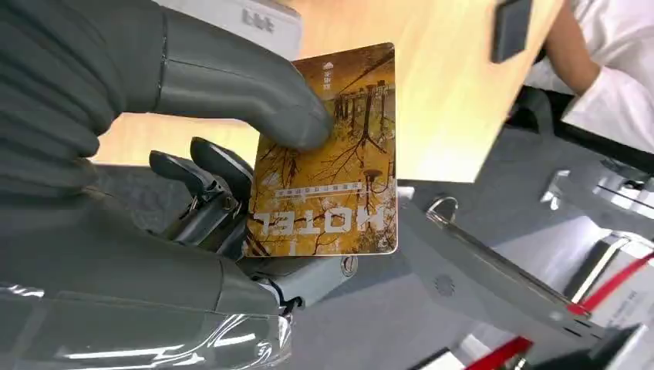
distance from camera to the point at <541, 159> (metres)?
2.666 metres.
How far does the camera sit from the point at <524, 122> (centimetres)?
It's about 88.7 centimetres away.
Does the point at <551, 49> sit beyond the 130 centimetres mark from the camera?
no
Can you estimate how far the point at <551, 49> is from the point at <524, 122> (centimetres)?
Close to 24.1 centimetres.
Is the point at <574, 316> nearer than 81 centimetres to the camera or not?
no
